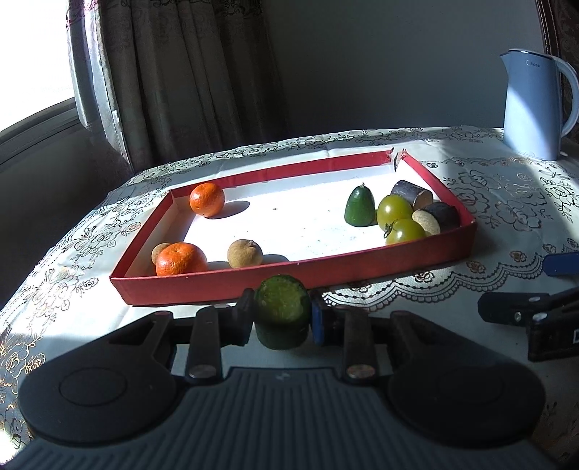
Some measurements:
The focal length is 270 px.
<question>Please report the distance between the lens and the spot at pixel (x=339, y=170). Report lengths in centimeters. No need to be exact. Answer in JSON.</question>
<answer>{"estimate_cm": 35}</answer>
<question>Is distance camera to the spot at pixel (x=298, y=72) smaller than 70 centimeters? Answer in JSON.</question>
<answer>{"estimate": false}</answer>
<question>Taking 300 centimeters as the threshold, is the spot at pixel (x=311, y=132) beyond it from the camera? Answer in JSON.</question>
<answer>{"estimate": false}</answer>
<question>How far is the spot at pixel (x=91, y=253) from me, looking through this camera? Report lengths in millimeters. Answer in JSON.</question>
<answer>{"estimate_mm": 313}</answer>
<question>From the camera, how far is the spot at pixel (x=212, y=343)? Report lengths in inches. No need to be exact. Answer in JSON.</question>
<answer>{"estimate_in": 3}</answer>
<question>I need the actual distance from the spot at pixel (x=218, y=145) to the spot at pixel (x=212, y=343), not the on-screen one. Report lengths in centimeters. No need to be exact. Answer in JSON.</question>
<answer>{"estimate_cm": 92}</answer>
